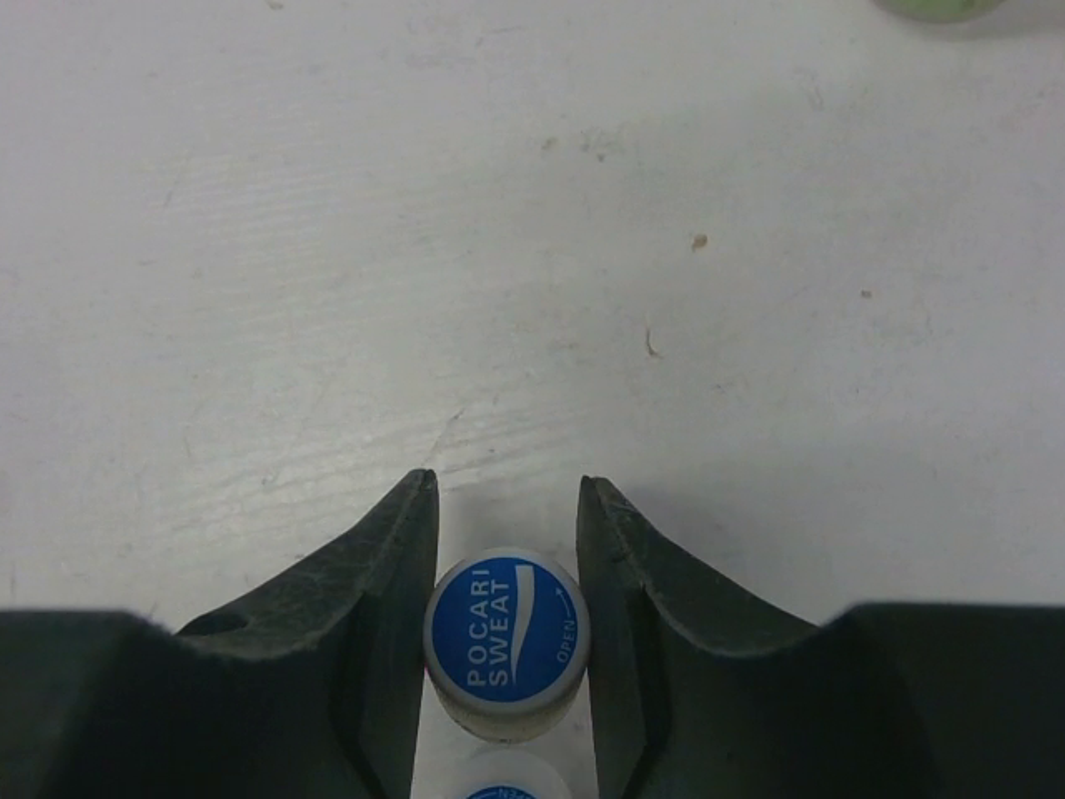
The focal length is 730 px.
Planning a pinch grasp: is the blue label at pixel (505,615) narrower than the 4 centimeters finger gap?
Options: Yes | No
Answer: Yes
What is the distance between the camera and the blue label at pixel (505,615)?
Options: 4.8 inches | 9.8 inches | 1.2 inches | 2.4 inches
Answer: 4.8 inches
